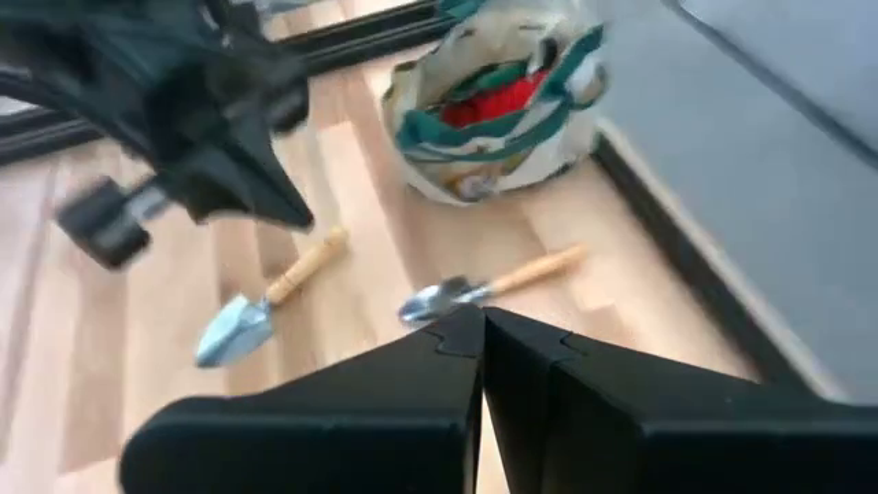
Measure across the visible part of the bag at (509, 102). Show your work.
Actual size ≈ 18.6 cm
Opposite edges: (382, 102), (594, 102)
Size in pixels = 594 − 382 = 212 px
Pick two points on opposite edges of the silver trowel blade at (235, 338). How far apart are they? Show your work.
Actual size ≈ 4.5 cm
Opposite edges: (216, 315), (247, 354)
Size in pixels = √((247 − 216)² + (354 − 315)²) = 50 px
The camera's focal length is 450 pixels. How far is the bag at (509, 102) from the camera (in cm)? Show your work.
Depth = focal length × actual size / size in pixels = 450 × 18.6 / 212 = 39.5 cm
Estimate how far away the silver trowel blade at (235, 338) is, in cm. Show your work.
Depth = focal length × actual size / size in pixels = 450 × 4.5 / 50 = 40.5 cm
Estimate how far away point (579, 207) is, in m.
0.443
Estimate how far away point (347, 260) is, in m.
0.431
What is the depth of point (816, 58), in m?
1.843
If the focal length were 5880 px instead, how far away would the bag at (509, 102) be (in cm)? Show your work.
Depth = focal length × actual size / size in pixels = 5880 × 18.6 / 212 = 515.9 cm
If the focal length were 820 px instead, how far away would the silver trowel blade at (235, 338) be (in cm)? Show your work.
Depth = focal length × actual size / size in pixels = 820 × 4.5 / 50 = 73.8 cm
